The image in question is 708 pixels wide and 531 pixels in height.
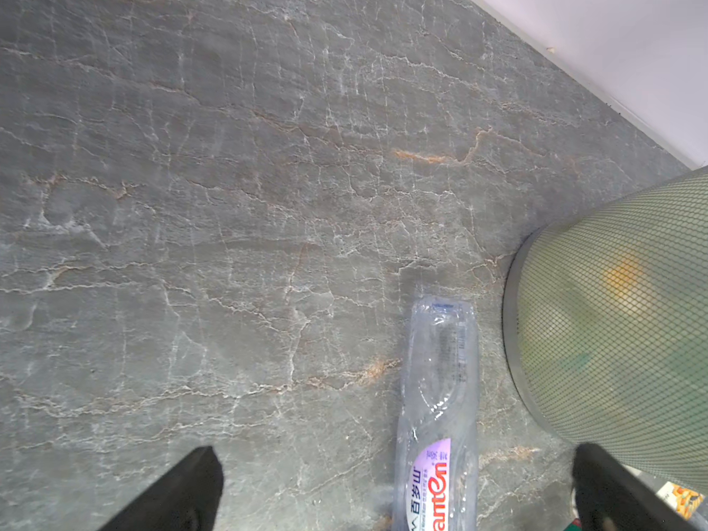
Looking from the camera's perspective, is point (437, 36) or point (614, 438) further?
point (437, 36)

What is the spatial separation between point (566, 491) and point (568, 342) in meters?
0.165

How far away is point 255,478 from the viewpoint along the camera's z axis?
0.746 ft

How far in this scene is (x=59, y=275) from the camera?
0.208 meters

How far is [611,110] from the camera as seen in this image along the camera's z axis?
17.33 inches

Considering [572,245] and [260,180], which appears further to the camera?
[572,245]

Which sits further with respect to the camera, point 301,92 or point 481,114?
point 481,114

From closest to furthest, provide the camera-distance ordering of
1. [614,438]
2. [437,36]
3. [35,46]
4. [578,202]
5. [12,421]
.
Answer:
[12,421] → [35,46] → [614,438] → [437,36] → [578,202]

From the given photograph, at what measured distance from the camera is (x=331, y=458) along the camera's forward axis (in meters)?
0.246

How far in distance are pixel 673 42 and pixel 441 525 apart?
54.1 centimetres

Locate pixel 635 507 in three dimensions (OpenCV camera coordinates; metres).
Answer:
(0.056, 0.045, 0.065)

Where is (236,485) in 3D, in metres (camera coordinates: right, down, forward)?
(-0.069, 0.124, 0.224)

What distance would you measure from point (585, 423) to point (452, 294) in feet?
0.456

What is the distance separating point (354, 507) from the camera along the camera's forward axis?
0.248 metres

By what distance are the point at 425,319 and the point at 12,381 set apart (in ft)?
0.749

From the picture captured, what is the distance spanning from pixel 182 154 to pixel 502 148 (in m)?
0.287

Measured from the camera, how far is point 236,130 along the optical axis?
25.3cm

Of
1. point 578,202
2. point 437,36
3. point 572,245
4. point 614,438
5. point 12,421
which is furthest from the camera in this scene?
point 578,202

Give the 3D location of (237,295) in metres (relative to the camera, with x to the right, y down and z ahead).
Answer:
(-0.074, 0.018, 0.239)

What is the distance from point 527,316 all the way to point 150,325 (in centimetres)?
27.7

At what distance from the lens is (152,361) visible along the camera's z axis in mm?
217

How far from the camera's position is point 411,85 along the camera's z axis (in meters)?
0.317

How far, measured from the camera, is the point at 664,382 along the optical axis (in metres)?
0.200
